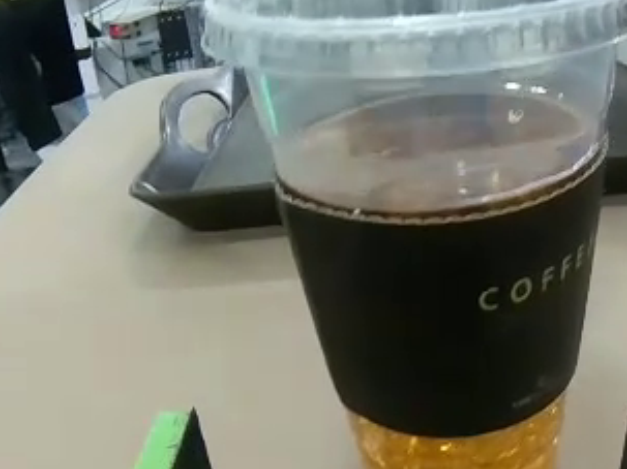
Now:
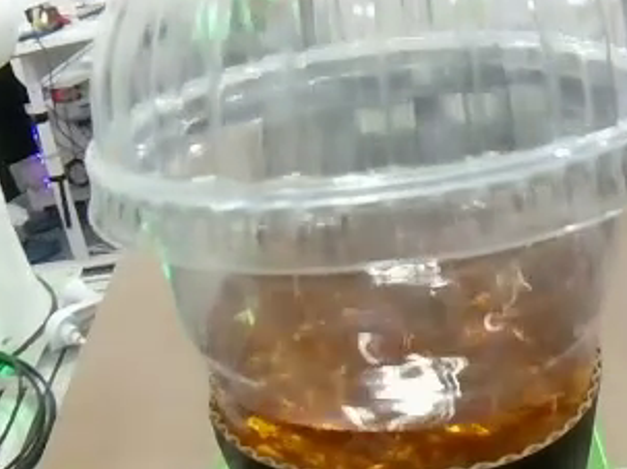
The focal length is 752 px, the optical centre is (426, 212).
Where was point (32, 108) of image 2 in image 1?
[77, 43]
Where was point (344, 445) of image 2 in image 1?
moved
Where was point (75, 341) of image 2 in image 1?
out of view
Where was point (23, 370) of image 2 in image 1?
out of view
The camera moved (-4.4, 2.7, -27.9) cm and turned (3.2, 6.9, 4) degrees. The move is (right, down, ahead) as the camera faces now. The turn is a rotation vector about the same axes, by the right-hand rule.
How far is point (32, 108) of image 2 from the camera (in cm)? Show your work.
Same point in image 1: (77, 43)
Lens distortion: too large to triangulate
Depth: about 236.1 cm
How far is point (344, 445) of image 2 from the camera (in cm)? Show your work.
Same point in image 1: it moved, so can't triangulate
Depth: about 9.5 cm
